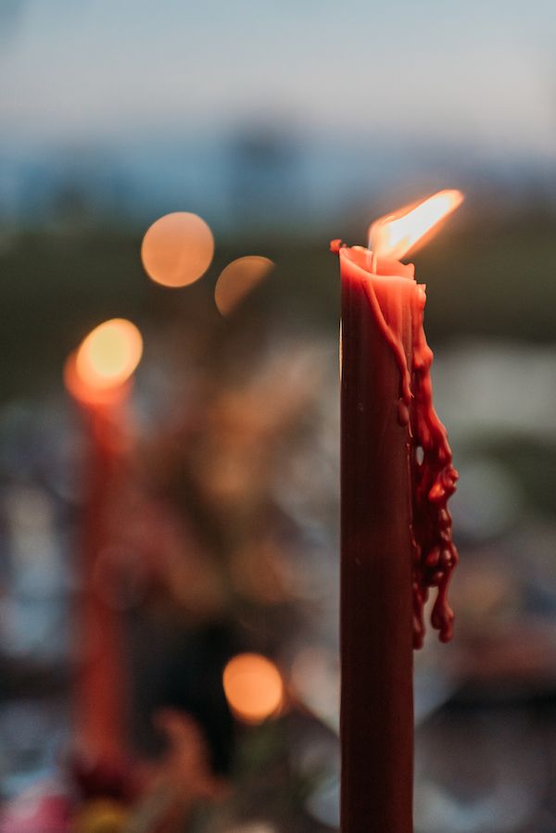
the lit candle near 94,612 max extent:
18cm
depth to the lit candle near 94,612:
58cm
